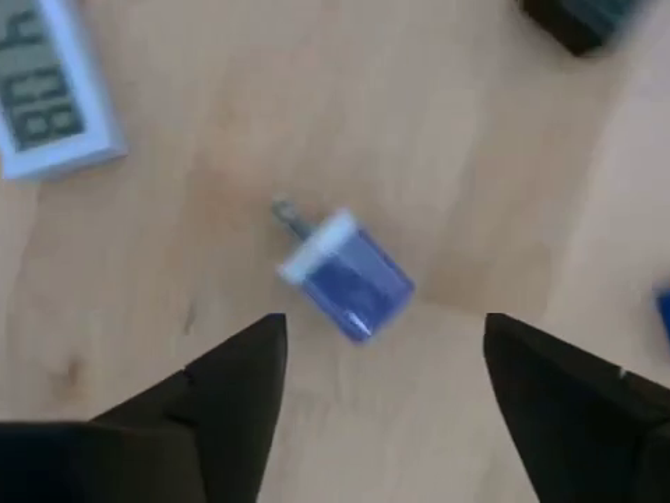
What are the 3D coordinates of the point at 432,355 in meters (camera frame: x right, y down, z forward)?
(0.037, 0.039, 0.169)

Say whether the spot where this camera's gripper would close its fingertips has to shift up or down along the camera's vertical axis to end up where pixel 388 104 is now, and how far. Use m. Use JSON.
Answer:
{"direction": "up", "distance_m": 0.071}

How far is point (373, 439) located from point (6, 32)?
181 mm

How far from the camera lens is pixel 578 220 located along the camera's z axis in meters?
0.169

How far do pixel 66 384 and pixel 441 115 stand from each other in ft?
0.540

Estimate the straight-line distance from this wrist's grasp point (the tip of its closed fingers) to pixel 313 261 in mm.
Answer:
34

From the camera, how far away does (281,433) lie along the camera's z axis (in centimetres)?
16.8

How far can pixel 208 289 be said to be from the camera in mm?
161

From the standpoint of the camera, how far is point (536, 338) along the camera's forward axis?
0.280ft

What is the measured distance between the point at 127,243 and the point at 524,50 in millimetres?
156

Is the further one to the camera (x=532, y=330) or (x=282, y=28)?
(x=282, y=28)

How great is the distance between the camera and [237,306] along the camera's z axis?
6.38 inches

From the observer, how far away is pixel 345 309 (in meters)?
0.136

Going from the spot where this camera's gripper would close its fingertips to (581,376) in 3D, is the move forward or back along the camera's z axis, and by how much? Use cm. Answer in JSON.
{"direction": "back", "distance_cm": 3.9}

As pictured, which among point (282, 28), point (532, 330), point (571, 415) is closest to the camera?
point (571, 415)

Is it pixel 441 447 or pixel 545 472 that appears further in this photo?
pixel 441 447

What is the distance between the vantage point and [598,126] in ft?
0.544

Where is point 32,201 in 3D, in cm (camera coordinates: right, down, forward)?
(-10.2, -1.7, 15.3)

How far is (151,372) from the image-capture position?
0.532ft

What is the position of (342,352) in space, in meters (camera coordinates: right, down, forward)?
(0.003, 0.037, 0.167)

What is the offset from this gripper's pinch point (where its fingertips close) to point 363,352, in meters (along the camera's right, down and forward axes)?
(-0.001, 0.018, 0.058)

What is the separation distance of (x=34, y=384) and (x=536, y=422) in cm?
16.4

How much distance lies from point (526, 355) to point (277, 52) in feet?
0.414

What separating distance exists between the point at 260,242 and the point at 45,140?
0.073 m

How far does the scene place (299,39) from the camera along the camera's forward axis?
15.5 cm

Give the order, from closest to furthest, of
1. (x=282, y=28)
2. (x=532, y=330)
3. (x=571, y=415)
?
(x=571, y=415), (x=532, y=330), (x=282, y=28)

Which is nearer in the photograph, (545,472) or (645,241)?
(545,472)
